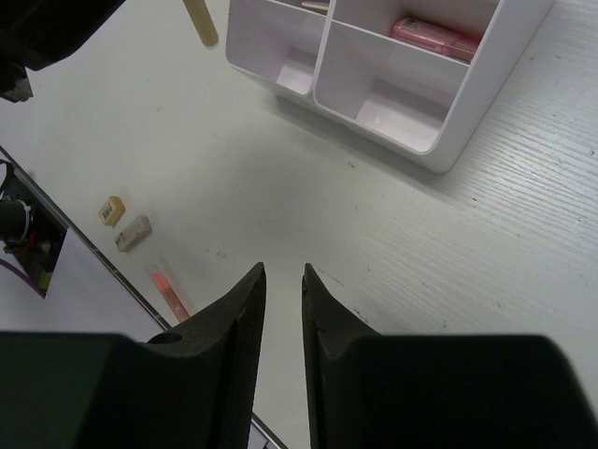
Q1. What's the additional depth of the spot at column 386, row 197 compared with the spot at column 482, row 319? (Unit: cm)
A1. Depth difference is 3.9 centimetres.

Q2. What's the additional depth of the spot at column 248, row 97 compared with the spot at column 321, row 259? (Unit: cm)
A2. Depth difference is 5.0 centimetres.

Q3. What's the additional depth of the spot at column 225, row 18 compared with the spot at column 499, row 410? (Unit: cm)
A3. Depth difference is 36.4 centimetres.

